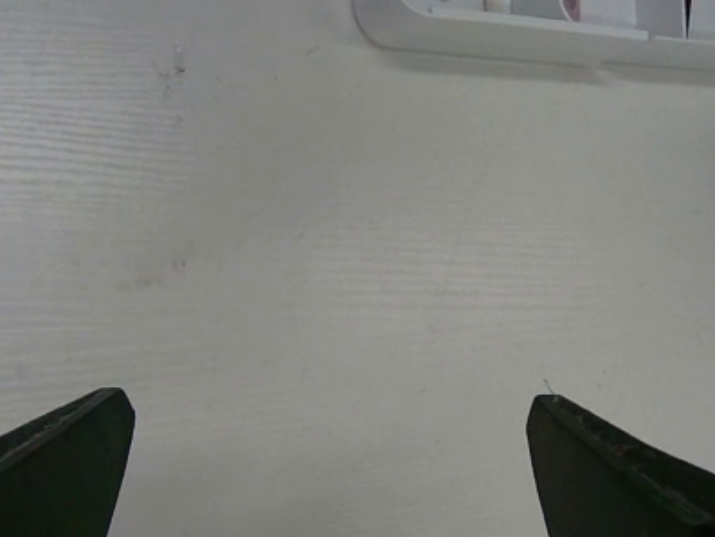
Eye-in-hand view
The nearer to the camera, of the surface at (528, 20) and the surface at (688, 473), is the surface at (688, 473).
The distance from the camera to the surface at (317, 193) is 0.324 m.
The surface at (317, 193) and the surface at (643, 89) are 0.200 m apart.
The surface at (591, 464) and the surface at (688, 473) are 0.018 m apart.
The surface at (643, 89) appears at a camera distance of 0.395 m.
The surface at (591, 464) is at a depth of 0.111 m.
The z-distance from the camera to the surface at (240, 404) is 0.307 m.
